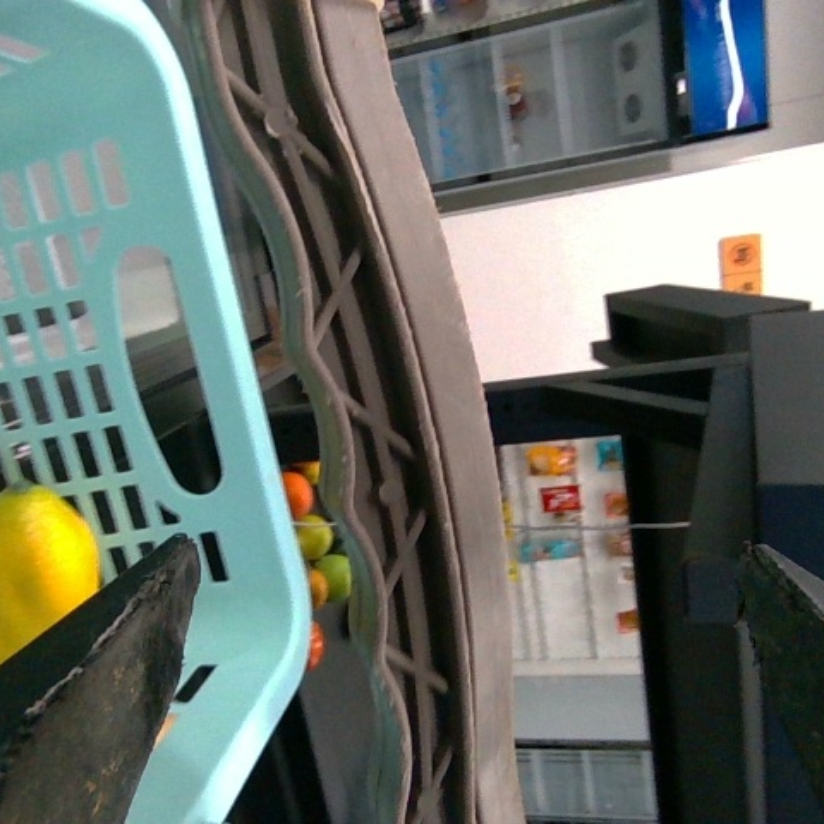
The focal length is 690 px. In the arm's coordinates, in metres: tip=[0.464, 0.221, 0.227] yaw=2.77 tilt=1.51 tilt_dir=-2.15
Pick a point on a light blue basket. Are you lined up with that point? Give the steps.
Light blue basket: pixel (64, 206)
Where the gripper would land if it went straight down: (465, 562)
Offset right in the picture ≈ 0.003 m
Offset up in the picture ≈ 0.205 m
Picture right, in the arm's axes = (cos(yaw), sin(yaw)) = (cos(2.77), sin(2.77)) = (-0.932, 0.363)
Picture up, in the arm's axes = (-sin(yaw), cos(yaw)) = (-0.363, -0.932)
Move = offset right × picture right + offset up × picture up = 0.003 × (-0.932, 0.363) + 0.205 × (-0.363, -0.932) = (-0.077, -0.190) m
New position = tip + move = (0.464, 0.221) + (-0.077, -0.190) = (0.387, 0.031) m
Distance to move = √((-0.077)² + (-0.190)²) = 0.205 m
Lined up (within 0.02 m)? 0.205 ≥ 0.02, so no
